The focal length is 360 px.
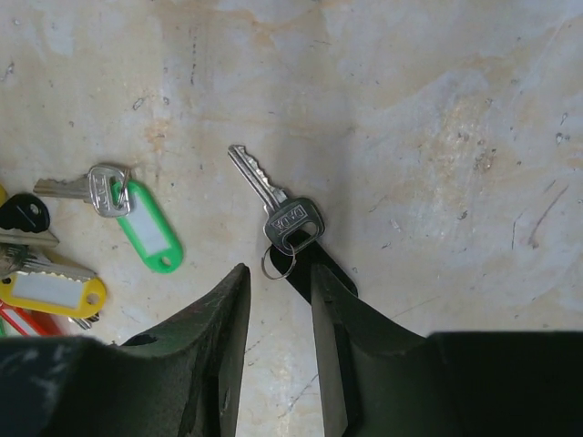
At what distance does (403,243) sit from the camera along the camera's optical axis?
152mm

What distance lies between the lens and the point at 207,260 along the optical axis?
0.17m

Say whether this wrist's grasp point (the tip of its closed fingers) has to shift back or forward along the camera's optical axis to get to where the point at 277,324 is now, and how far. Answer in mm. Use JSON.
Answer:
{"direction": "forward", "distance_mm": 27}

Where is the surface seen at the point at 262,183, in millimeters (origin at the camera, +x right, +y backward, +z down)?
(-12, -153, -16)

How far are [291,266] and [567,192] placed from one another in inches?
4.41

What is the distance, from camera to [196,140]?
152 millimetres

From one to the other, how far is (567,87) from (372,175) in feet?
0.24

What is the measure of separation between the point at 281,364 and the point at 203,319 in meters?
0.11

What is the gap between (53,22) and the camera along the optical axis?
0.14 metres

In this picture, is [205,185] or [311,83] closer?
[311,83]

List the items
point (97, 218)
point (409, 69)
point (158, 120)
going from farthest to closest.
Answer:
1. point (97, 218)
2. point (158, 120)
3. point (409, 69)

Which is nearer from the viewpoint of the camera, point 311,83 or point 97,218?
point 311,83

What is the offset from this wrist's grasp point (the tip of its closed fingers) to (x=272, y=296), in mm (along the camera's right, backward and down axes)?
(-5, -23, 16)

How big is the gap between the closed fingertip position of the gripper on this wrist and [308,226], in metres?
0.02

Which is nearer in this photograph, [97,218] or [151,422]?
[151,422]

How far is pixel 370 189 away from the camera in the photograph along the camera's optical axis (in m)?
0.15

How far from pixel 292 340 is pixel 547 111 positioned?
5.69 inches

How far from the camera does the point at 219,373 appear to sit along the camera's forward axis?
74 mm

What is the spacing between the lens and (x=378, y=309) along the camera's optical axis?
165 millimetres

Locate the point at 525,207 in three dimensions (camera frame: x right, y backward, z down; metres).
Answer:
(0.092, -0.139, -0.006)

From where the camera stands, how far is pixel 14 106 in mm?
160

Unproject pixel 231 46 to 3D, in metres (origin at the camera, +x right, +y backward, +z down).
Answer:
(-0.023, -0.137, -0.068)

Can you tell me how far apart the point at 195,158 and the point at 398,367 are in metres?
0.13

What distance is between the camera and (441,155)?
138mm

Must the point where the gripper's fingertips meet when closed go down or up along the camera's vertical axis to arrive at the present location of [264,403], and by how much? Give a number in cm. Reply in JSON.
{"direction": "down", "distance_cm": 8.0}

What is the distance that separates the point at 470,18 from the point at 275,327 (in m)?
0.15

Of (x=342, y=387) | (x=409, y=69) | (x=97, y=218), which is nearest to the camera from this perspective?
(x=342, y=387)
